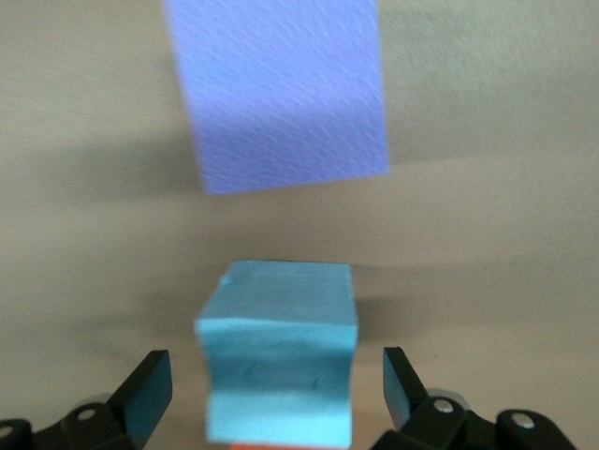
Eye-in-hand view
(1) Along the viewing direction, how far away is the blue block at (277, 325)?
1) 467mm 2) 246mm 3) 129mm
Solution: 3
